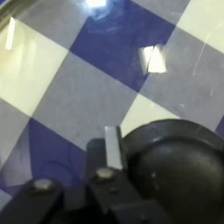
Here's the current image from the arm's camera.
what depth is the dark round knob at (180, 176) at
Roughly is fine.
0.15 m.
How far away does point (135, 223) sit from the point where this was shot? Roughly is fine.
0.10 m.
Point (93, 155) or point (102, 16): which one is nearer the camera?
Point (93, 155).
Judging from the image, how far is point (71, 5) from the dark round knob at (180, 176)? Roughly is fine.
0.11 m.
